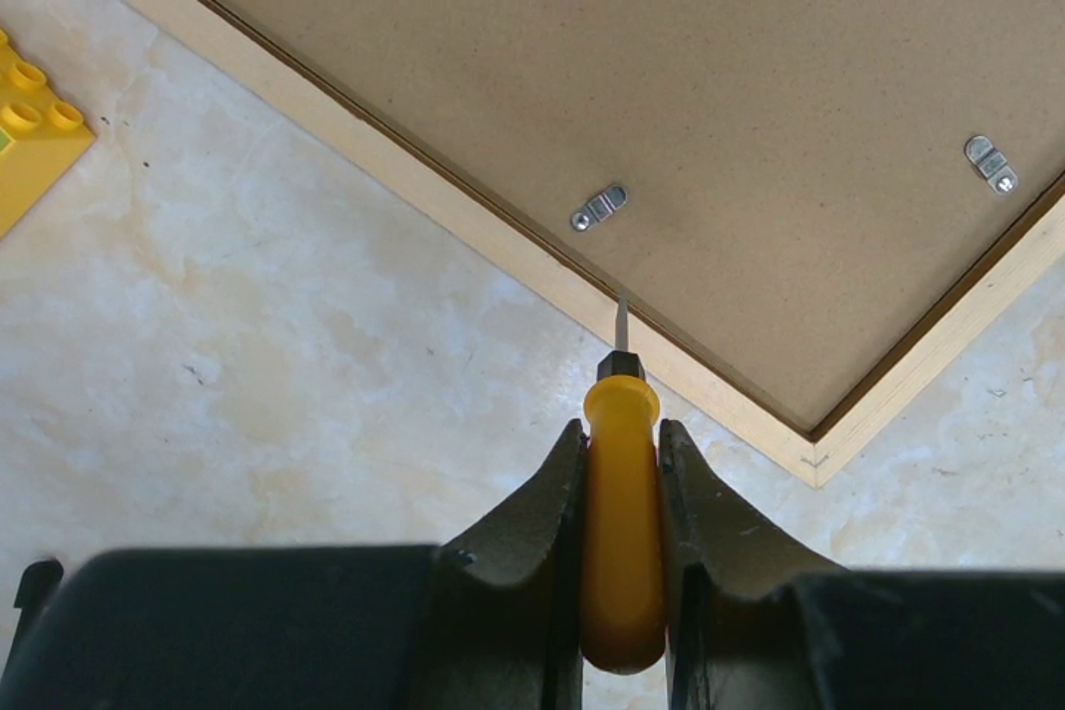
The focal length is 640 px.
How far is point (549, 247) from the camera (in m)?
0.232
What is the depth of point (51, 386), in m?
0.279
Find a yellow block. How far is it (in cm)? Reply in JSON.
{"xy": [40, 136], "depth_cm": 21.5}
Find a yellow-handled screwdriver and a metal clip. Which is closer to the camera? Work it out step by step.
Yellow-handled screwdriver: at (620, 605), depth ≈ 9.7 cm
Metal clip: at (990, 163), depth ≈ 20.8 cm
Compare the depths: 9.7 < 20.8
Answer: yellow-handled screwdriver
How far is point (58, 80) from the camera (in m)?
0.231
